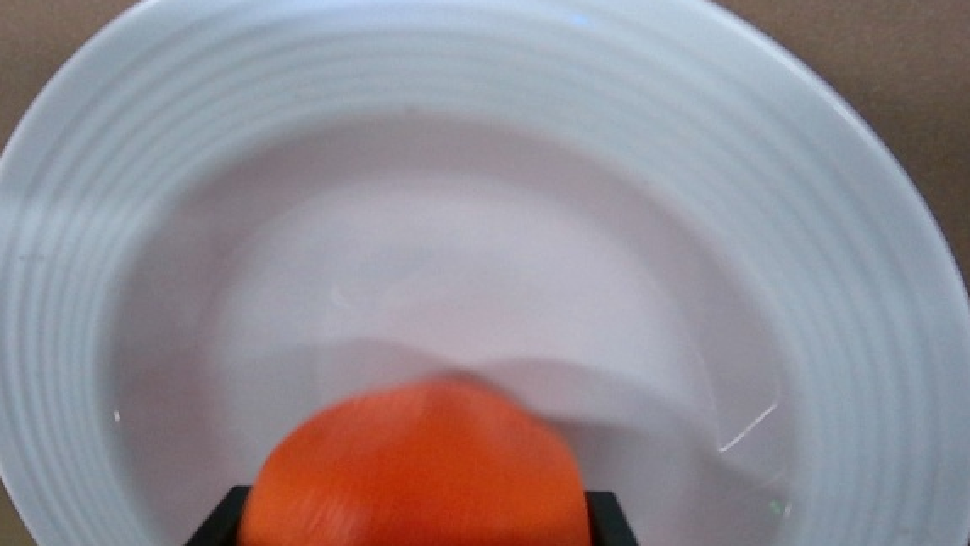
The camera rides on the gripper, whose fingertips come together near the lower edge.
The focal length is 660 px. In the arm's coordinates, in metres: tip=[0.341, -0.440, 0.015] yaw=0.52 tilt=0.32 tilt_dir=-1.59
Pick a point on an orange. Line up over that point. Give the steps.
Orange: pixel (416, 528)
Going straight down, the gripper lands at: (439, 486)
Gap right in the image ≈ 0.008 m, after correcting for the viewing angle (in raw pixels, the point is left of the landing spot)
Gap up in the image ≈ 0.037 m, after correcting for the viewing angle (in raw pixels, the point is below the landing spot)
Image right, in the arm's axes = (cos(yaw), sin(yaw)) = (cos(0.52), sin(0.52)) = (0.868, 0.497)
Image up, in the arm's axes = (-sin(yaw), cos(yaw)) = (-0.497, 0.868)
Move = gap right × image right + gap up × image up = 0.008 × (0.868, 0.497) + 0.037 × (-0.497, 0.868) = (-0.011, 0.036) m
New position = tip + move = (0.341, -0.440) + (-0.011, 0.036) = (0.330, -0.404) m
Length of the move = √((-0.011)² + 0.036²) = 0.038 m
Lined up to begin with (within 0.02 m)? 0.038 ≥ 0.02, so no
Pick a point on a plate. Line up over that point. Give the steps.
Plate: pixel (867, 299)
Going straight down, the gripper lands at: (439, 486)
Gap right in the image ≈ 0.088 m
Gap up in the image ≈ 0.071 m
Image right, in the arm's axes = (cos(yaw), sin(yaw)) = (cos(0.52), sin(0.52)) = (0.868, 0.497)
Image up, in the arm's axes = (-sin(yaw), cos(yaw)) = (-0.497, 0.868)
Move = gap right × image right + gap up × image up = 0.088 × (0.868, 0.497) + 0.071 × (-0.497, 0.868) = (0.041, 0.105) m
New position = tip + move = (0.341, -0.440) + (0.041, 0.105) = (0.382, -0.335) m
Length of the move = √(0.041² + 0.105²) = 0.113 m
Lined up to begin with (within 0.02 m)? 0.113 ≥ 0.02, so no
